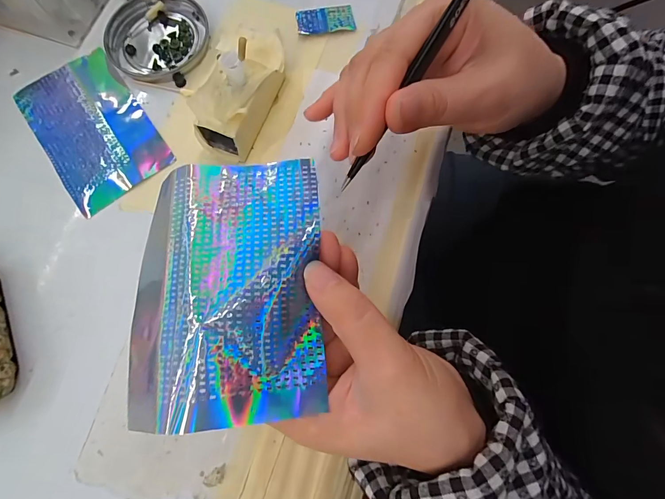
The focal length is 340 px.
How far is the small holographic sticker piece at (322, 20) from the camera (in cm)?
26.9
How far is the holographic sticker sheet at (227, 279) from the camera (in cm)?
16.0
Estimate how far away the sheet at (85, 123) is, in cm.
25.5
